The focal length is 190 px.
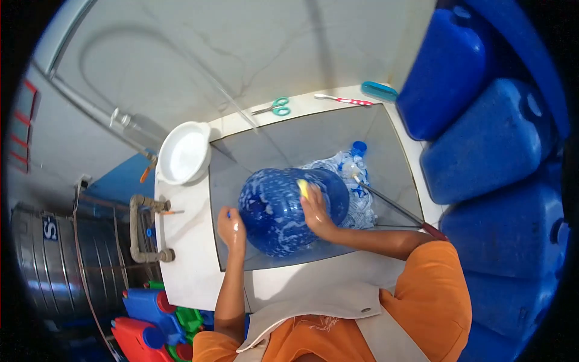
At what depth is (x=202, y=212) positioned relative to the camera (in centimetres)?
50.8

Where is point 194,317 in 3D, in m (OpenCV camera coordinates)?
(-0.558, 0.766, 0.716)

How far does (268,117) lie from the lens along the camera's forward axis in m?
0.55

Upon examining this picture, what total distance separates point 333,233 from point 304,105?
39.2 cm

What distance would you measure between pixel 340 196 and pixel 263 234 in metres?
0.30

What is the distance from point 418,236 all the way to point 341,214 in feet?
1.13

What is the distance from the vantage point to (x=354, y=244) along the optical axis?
351mm

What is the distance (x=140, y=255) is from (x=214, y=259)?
225 mm

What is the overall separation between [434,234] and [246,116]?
650 mm

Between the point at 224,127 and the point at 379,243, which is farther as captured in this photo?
the point at 224,127

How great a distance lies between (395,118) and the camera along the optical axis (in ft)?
1.65

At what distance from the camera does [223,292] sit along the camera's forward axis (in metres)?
0.34

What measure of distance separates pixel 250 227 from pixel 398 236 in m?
0.38

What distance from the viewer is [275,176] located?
47.5 centimetres

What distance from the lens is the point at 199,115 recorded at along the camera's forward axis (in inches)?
20.34

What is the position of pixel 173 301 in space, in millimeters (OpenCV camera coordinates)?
(-414, 416, 435)

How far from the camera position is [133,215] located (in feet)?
1.19

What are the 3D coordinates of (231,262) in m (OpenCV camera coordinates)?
(-0.137, 0.181, 0.366)

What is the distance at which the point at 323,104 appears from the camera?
539 mm
